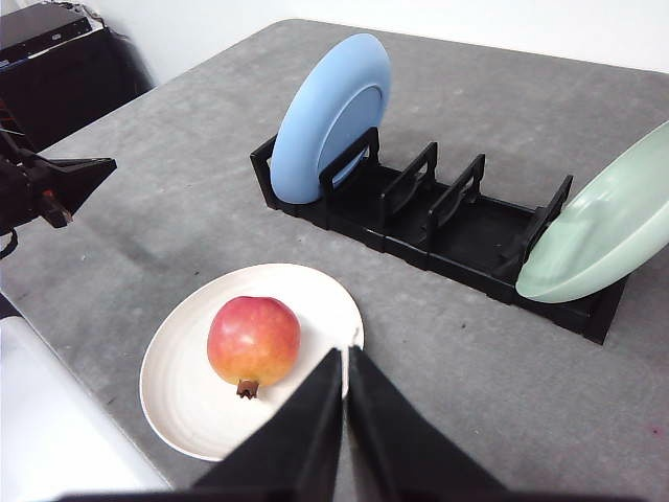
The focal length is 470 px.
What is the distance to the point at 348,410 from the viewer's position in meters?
0.103

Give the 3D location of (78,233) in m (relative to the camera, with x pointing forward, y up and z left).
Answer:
(0.626, 0.021, 0.349)

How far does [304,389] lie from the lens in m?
0.097

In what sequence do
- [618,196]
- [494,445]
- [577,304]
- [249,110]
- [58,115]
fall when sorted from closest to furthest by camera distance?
[494,445]
[577,304]
[618,196]
[249,110]
[58,115]

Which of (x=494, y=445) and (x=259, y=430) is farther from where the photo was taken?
(x=494, y=445)

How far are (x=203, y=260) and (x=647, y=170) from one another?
45.6 cm

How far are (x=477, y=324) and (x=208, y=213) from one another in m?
0.366

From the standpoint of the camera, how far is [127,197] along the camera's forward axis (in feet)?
2.190

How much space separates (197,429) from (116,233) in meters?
0.328

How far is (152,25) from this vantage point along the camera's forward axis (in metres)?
1.466

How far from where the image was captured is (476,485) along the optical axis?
6.6 cm

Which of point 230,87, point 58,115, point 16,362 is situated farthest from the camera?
point 58,115

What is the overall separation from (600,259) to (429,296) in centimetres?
18.3

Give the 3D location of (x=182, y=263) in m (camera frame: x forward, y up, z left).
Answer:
(0.555, -0.016, 0.189)

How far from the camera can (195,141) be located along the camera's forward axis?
74.8cm

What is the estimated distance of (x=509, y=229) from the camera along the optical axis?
19.68 inches

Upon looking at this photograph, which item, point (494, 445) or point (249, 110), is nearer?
point (494, 445)

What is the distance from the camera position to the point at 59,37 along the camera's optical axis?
57.65 inches

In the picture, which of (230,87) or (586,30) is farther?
(230,87)

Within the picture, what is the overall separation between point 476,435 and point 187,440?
0.227 m

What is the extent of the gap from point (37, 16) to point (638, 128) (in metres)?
1.778

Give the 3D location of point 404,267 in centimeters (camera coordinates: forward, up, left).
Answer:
(49.6, -1.8, -6.4)

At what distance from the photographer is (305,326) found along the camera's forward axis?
458mm
